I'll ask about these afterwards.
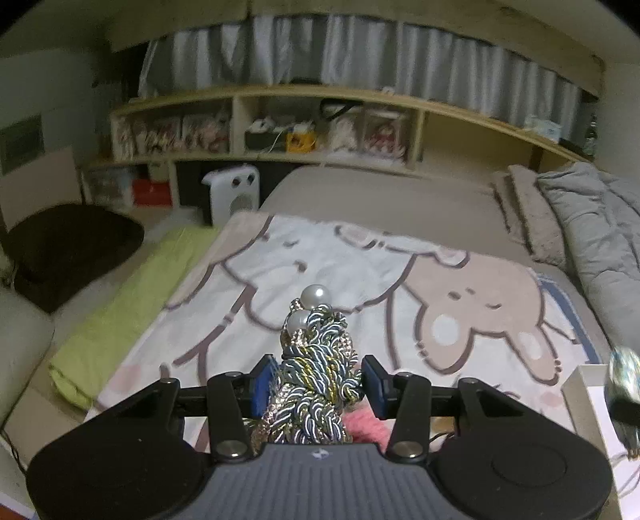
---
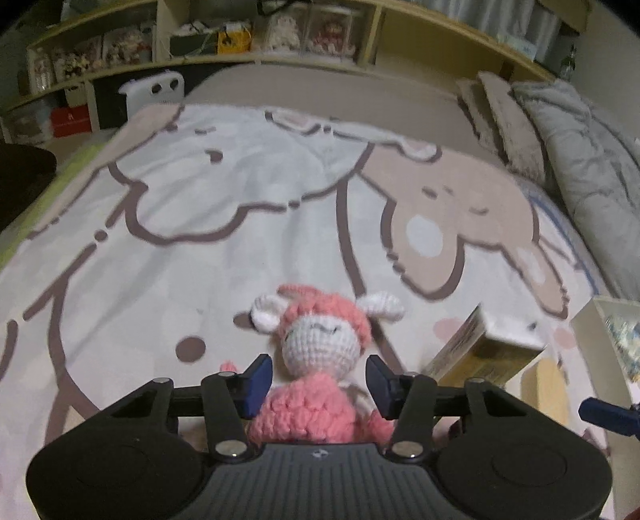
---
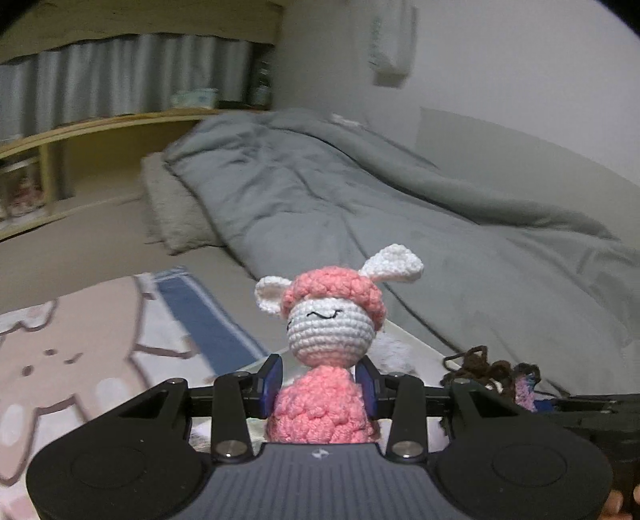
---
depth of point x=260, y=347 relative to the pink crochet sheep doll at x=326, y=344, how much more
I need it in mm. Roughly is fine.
285 mm.

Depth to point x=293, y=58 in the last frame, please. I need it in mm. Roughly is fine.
1075 mm.

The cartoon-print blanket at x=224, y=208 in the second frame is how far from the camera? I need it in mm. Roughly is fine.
267 mm.

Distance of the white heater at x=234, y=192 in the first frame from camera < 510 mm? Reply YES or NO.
NO.

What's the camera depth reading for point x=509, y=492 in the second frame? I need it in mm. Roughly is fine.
39 mm.

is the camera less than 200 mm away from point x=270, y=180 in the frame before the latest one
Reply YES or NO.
NO.

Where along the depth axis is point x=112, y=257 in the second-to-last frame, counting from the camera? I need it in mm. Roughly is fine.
202 mm.

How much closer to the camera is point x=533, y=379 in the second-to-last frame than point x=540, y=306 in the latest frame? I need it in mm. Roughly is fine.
103 mm.

